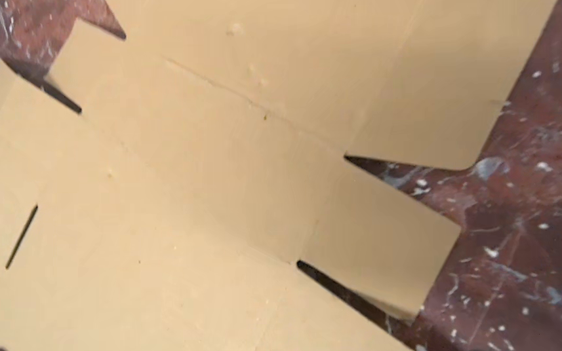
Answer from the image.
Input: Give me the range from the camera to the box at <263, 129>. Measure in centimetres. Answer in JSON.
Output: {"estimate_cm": 22.4}
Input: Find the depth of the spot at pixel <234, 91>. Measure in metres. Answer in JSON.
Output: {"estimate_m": 0.231}
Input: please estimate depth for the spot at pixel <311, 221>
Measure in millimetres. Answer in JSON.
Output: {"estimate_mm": 210}
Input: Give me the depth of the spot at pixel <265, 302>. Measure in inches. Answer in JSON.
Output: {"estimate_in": 8.3}
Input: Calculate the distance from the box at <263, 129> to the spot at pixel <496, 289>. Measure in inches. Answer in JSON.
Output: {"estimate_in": 4.6}
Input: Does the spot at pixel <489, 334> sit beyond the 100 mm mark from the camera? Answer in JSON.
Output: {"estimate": true}
